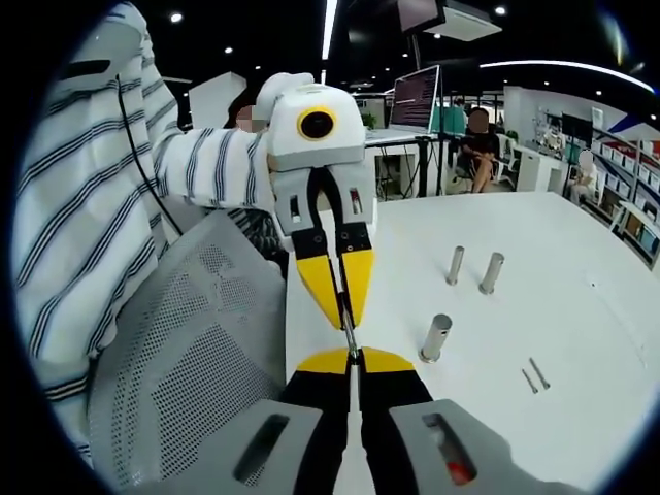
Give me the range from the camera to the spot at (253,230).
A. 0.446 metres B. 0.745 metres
B. 0.745 metres

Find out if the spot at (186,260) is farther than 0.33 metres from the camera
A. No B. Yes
A. No

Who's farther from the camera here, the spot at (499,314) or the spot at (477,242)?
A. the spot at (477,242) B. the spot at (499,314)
A. the spot at (477,242)

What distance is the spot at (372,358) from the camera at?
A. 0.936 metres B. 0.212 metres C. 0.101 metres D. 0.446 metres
C. 0.101 metres

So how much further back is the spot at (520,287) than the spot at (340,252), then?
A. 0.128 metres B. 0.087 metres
A. 0.128 metres

